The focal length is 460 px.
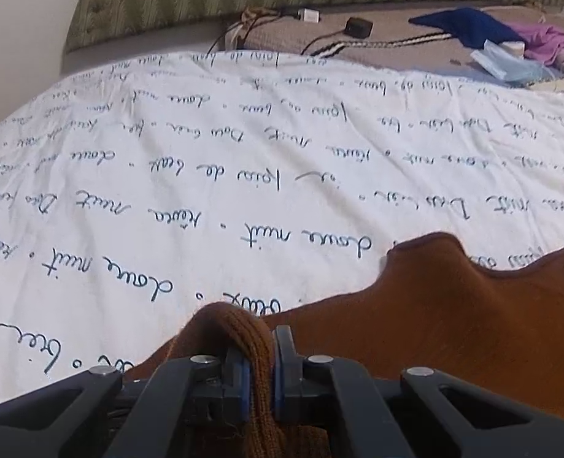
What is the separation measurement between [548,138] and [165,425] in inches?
20.86

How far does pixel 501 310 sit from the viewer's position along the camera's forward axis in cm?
26.8

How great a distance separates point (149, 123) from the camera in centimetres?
43.9

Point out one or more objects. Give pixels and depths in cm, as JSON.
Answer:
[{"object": "white script-printed bedsheet", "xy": [204, 162], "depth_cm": 39.7}, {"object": "brown garment", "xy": [542, 328], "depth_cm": 26.3}, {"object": "rust-brown knitted garment", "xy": [480, 328], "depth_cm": 26.1}]

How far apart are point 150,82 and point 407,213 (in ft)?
1.14

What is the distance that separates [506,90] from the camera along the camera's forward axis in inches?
21.43

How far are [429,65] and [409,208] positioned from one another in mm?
600

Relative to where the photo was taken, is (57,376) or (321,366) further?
(57,376)

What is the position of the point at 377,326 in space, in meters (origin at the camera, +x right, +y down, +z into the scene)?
(0.057, 0.058, 0.266)

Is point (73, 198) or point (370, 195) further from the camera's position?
point (370, 195)

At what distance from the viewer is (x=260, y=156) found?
1.345ft

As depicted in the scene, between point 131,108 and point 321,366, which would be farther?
point 131,108

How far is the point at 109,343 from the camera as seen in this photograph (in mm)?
247

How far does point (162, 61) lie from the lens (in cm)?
57.7

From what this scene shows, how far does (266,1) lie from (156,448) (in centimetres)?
119.9

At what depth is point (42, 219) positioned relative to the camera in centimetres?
32.1

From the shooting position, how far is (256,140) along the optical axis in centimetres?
43.1

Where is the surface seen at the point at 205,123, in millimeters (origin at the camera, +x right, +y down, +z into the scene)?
(-78, -108, 455)
